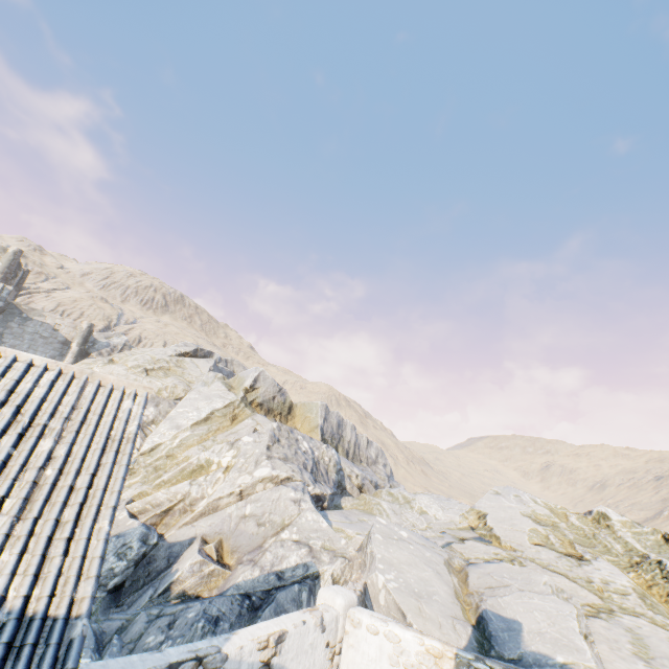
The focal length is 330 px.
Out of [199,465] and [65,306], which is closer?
[199,465]

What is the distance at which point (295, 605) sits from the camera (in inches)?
365

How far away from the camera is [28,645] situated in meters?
3.04

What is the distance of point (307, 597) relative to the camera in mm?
9711

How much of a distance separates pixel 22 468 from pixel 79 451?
0.60m

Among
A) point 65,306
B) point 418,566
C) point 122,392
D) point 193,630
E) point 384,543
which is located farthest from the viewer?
point 65,306

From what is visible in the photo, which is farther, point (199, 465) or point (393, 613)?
point (199, 465)

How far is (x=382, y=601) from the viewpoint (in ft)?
29.5

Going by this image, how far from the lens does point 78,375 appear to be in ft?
17.7

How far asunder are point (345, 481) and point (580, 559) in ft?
48.1

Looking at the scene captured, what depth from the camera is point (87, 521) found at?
4.04 metres

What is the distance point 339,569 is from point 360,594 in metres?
2.33

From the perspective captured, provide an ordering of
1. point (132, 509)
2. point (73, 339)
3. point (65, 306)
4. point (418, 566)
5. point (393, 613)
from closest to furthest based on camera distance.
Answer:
point (393, 613), point (418, 566), point (132, 509), point (73, 339), point (65, 306)

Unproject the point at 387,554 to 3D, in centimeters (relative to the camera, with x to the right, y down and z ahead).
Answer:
(161, 669, 1017)

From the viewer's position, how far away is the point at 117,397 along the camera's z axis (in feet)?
18.0

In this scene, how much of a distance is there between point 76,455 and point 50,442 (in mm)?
350

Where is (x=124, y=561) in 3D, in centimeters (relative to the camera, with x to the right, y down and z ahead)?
(-774, 840, 1236)

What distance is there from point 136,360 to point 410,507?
28687mm

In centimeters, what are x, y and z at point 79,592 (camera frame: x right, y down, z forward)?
(-271, 274, 356)

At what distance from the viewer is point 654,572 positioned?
1080cm

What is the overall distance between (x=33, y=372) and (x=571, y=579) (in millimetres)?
15332

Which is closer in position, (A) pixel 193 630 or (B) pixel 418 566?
(A) pixel 193 630

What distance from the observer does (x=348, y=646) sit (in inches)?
272
